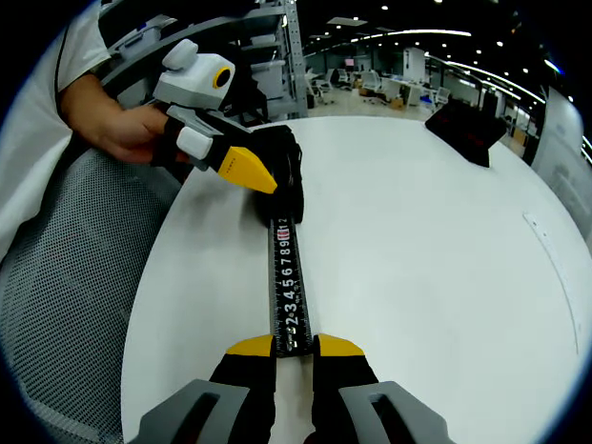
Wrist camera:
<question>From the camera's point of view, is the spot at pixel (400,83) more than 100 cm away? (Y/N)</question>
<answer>Y.</answer>
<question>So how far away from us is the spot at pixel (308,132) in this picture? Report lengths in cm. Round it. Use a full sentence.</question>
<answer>The camera is separated from the spot at pixel (308,132) by 39 cm.</answer>
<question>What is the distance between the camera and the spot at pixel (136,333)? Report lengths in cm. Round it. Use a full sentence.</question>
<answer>Seen from the camera, the spot at pixel (136,333) lies at a depth of 12 cm.</answer>
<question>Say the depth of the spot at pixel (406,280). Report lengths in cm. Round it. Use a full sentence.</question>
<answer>The range from the camera to the spot at pixel (406,280) is 14 cm.</answer>
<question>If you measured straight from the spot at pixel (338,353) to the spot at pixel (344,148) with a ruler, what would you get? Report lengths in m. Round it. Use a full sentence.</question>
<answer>The segment joining the spot at pixel (338,353) and the spot at pixel (344,148) has a length of 0.30 m.</answer>
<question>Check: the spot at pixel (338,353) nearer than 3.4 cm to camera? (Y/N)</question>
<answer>N.</answer>
